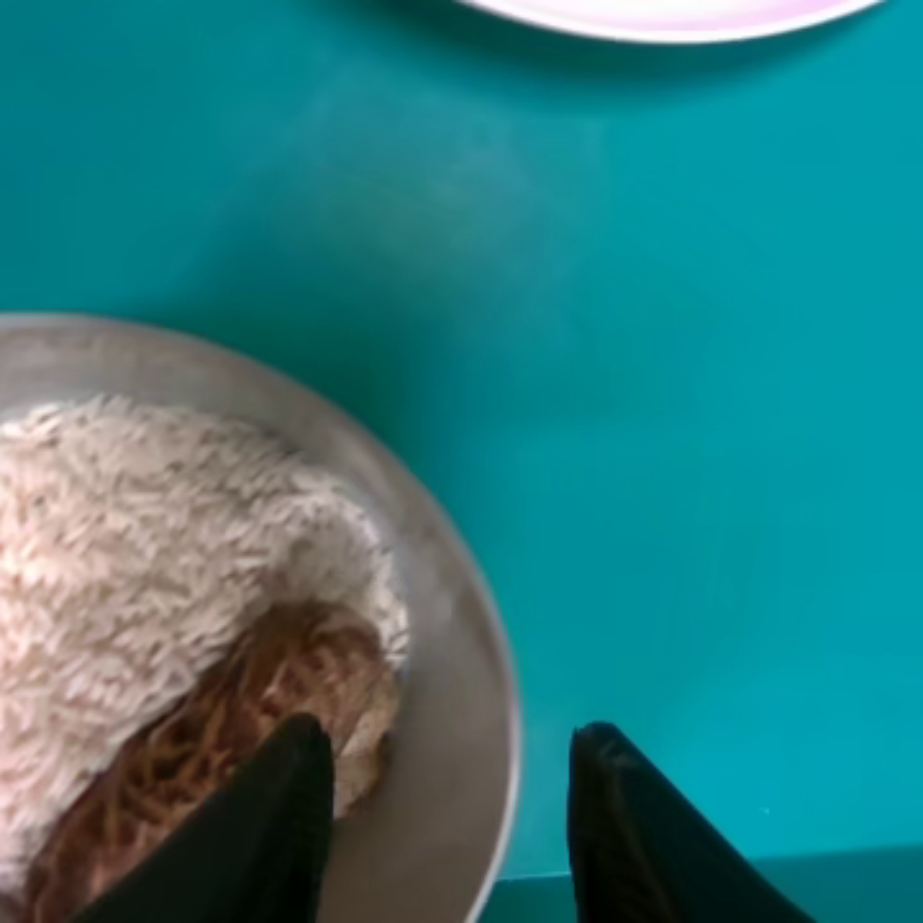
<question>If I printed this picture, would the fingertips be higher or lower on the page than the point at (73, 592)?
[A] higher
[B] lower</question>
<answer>[B]</answer>
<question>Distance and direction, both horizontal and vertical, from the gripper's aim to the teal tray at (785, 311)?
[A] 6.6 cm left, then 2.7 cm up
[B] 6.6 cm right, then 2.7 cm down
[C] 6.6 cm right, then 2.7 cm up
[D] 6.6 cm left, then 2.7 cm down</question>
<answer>[C]</answer>
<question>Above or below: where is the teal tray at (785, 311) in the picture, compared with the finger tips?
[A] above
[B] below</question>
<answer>[A]</answer>
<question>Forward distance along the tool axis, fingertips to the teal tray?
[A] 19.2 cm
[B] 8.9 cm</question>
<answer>[B]</answer>
